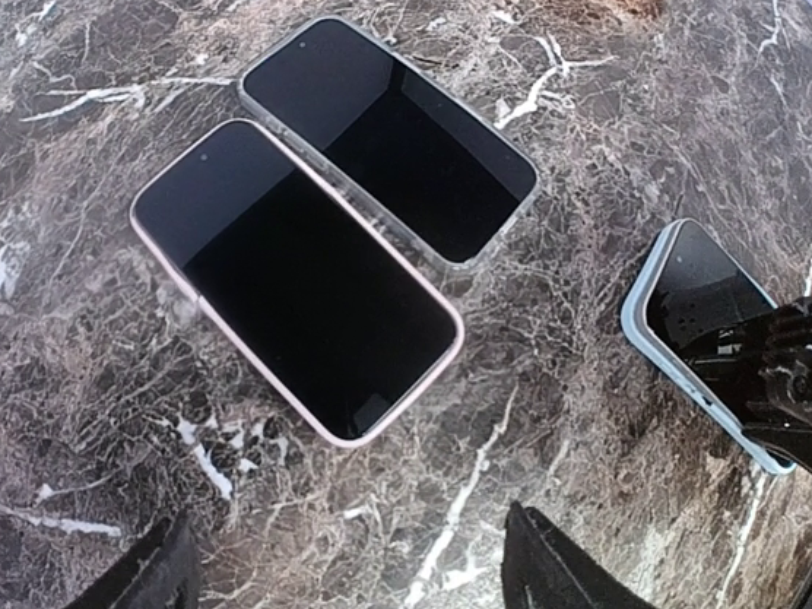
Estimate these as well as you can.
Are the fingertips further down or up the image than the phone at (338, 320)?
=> The fingertips are further down in the image.
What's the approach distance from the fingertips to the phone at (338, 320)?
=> 0.12m ahead.
